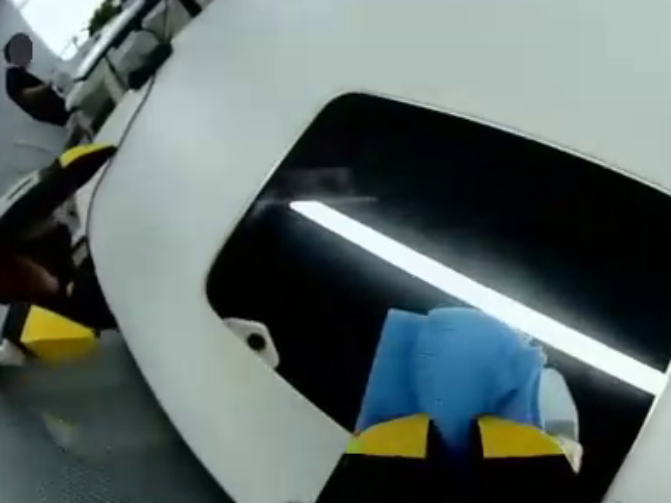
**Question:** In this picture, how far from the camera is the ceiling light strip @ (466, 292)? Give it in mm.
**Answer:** I'd say 139 mm.

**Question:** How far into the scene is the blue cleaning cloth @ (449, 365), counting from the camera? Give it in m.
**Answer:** I'd estimate 0.106 m.

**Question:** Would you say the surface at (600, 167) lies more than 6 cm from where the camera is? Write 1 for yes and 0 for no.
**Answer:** 1

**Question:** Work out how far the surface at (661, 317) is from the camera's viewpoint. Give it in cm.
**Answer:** Its depth is about 9.4 cm.

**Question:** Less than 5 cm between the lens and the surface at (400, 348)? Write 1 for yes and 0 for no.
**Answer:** 0

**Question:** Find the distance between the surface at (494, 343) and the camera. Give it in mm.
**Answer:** Roughly 108 mm from the viewpoint.

